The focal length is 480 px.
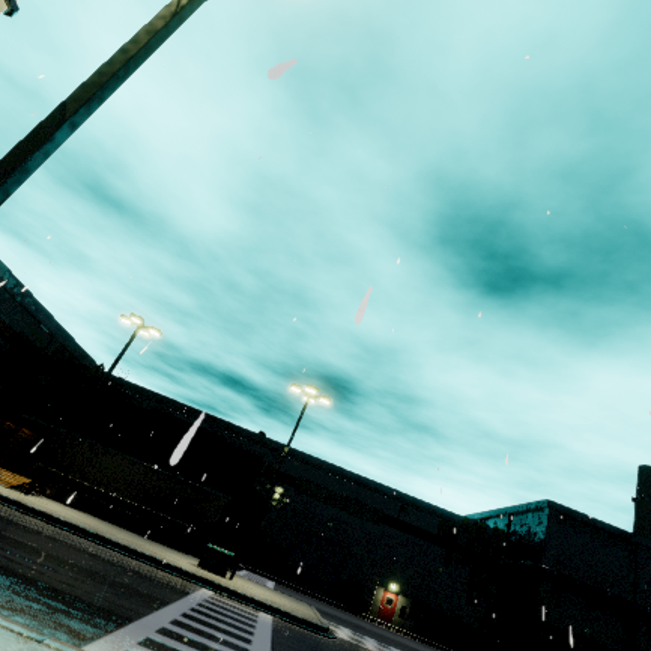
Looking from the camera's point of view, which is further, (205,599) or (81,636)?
(205,599)

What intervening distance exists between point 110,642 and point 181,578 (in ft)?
41.8

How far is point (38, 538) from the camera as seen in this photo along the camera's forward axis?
15903mm

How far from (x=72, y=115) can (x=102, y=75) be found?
0.59 m

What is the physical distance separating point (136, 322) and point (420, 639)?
35829mm

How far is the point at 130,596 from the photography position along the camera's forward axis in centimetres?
1271

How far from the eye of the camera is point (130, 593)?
1310 centimetres

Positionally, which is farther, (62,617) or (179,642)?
(179,642)

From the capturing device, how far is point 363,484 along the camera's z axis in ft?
163

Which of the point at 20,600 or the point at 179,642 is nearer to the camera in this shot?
the point at 20,600

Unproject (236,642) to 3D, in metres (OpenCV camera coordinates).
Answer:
(-1.95, 7.37, 12.19)

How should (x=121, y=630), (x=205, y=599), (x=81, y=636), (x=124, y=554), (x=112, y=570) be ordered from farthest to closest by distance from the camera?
(x=124, y=554) > (x=205, y=599) > (x=112, y=570) > (x=121, y=630) > (x=81, y=636)

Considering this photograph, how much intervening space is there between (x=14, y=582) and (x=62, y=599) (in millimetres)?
882

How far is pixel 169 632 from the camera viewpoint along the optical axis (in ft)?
34.8

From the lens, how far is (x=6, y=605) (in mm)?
8231

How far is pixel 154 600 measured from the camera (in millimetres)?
13368

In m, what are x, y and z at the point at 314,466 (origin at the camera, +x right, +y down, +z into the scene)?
(-0.58, 13.91, 49.94)

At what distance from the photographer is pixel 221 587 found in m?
20.4

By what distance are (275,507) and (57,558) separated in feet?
119

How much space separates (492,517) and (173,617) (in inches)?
2402

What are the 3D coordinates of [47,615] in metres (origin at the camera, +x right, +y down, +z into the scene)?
(-4.31, 4.53, 8.50)

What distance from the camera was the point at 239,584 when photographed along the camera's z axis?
24401 millimetres

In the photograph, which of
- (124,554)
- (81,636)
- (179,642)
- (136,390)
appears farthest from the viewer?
(136,390)
